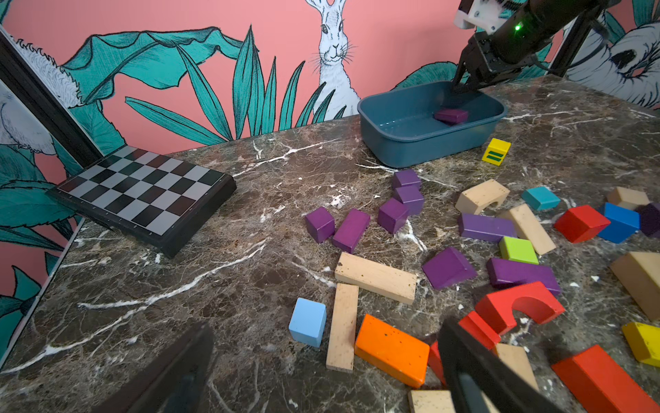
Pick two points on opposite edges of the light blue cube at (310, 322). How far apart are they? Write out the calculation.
Physical size ≈ 3.2 cm
Opposite edges: (291, 317), (324, 326)
Apparent size = √((324 − 291)² + (326 − 317)²) = 34 px
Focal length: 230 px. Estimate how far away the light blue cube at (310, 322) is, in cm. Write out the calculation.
Distance = focal length × physical size ÷ apparent size = 230 × 3.2 ÷ 34 = 21.6 cm
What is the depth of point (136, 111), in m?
0.46
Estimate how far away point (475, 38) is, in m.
0.36
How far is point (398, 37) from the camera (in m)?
0.52
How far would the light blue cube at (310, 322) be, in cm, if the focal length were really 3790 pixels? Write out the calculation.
Distance = focal length × physical size ÷ apparent size = 3790 × 3.2 ÷ 34 = 356.7 cm
